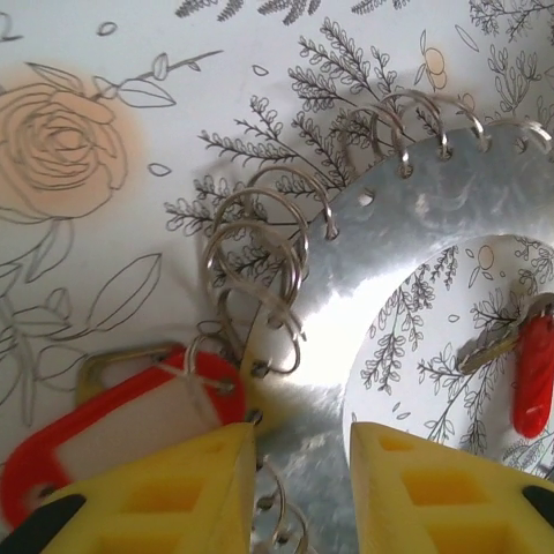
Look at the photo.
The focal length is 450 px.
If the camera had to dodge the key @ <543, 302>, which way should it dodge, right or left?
Left.

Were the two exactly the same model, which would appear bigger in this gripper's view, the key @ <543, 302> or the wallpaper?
The wallpaper.

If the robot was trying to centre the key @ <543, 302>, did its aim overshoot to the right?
No.

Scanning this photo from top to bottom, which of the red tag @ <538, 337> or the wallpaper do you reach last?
The red tag.

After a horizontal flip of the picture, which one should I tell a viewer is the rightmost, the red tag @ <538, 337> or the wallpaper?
The wallpaper.

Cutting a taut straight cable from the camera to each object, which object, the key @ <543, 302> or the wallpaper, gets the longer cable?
The key.

